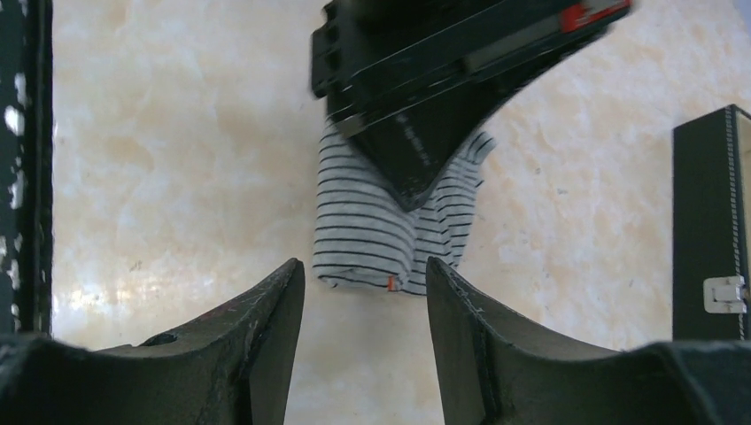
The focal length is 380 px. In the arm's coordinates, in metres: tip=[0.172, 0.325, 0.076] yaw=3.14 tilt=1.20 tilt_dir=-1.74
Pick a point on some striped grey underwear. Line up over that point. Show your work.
Striped grey underwear: at (376, 243)
Going straight down, the gripper lands at: (335, 279)
Offset right in the picture ≈ 0.017 m
Offset up in the picture ≈ 0.017 m
Picture right, in the arm's axes = (cos(yaw), sin(yaw)) = (cos(3.14), sin(3.14)) = (-1.000, 0.002)
Picture up, in the arm's axes = (-sin(yaw), cos(yaw)) = (-0.002, -1.000)
Move = offset right × picture right + offset up × picture up = 0.017 × (-1.000, 0.002) + 0.017 × (-0.002, -1.000) = (-0.017, -0.017) m
New position = tip + move = (0.172, 0.325) + (-0.017, -0.017) = (0.155, 0.308) m
Length of the move = √((-0.017)² + (-0.017)²) = 0.024 m
Lined up already (within 0.02 m)? 0.024 ≥ 0.02, so no
